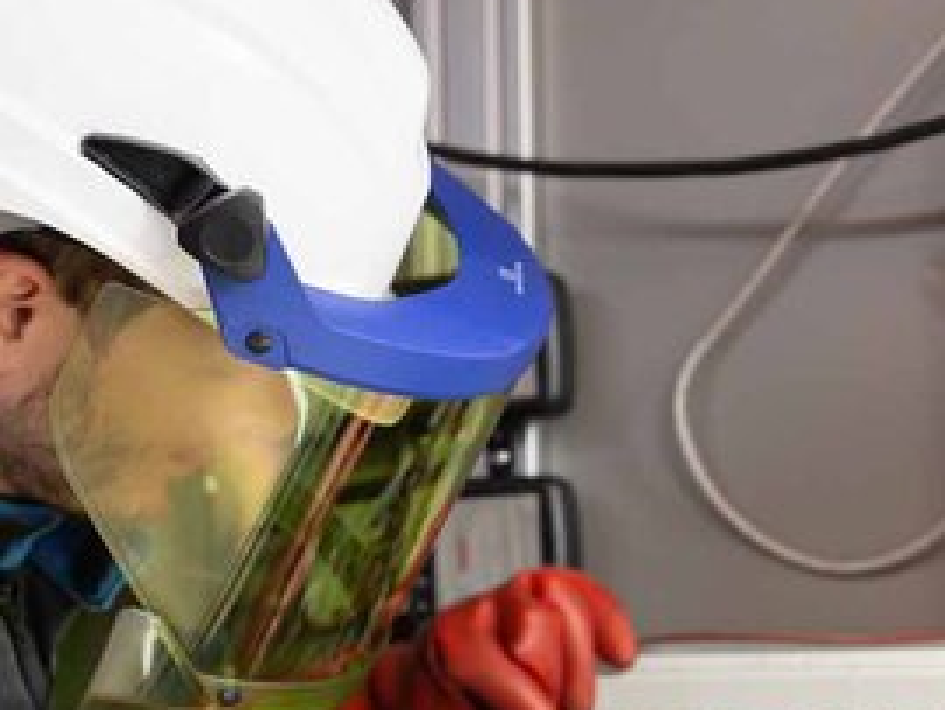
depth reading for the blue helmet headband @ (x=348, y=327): 154 centimetres
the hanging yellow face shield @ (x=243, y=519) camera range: 161 centimetres
